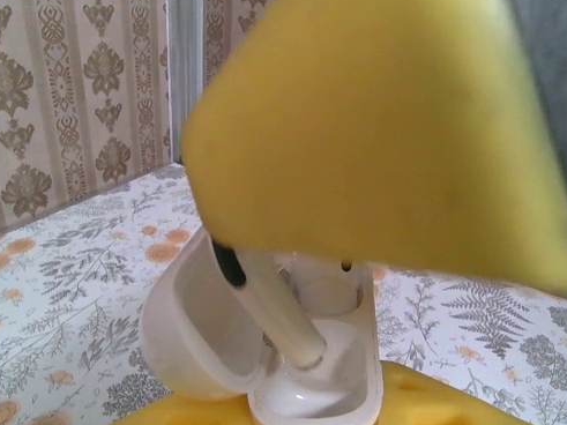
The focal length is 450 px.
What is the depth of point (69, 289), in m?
0.461
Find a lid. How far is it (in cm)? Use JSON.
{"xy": [204, 347], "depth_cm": 6.1}
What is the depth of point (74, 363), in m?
0.382
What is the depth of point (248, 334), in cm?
7.3
